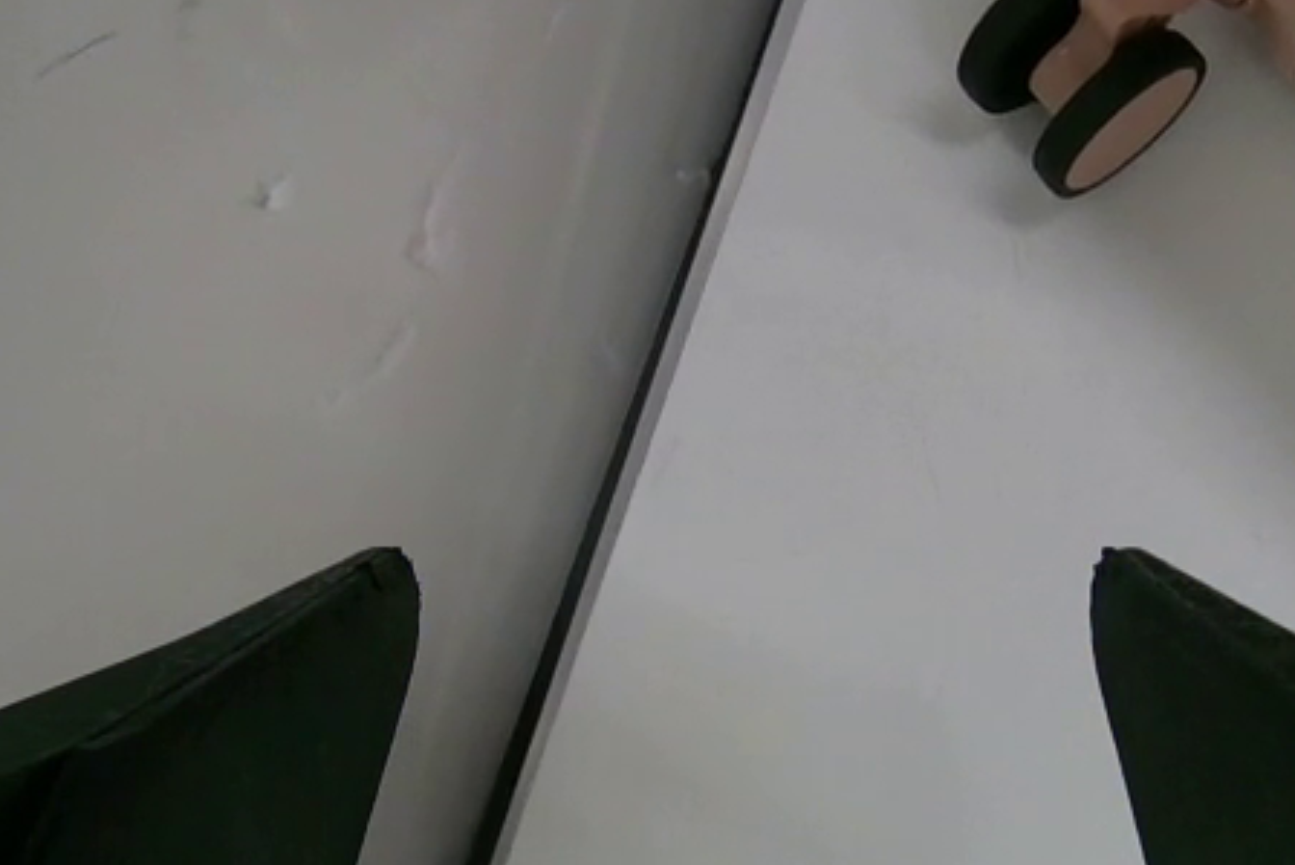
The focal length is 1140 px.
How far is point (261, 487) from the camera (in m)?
0.322
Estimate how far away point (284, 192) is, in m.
0.297
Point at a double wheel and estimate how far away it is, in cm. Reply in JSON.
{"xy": [1134, 99], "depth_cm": 30.5}
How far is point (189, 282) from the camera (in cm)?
27.9
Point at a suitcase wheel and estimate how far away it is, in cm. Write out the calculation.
Location: (1030, 18)
Opposite edges: (994, 4), (1060, 40)
Apparent size = √((1060 − 994)² + (40 − 4)²) = 75 px
Real size ≈ 2.2 cm
Depth = focal length × real size / apparent size = 1140 × 2.2 / 75 = 33.4 cm
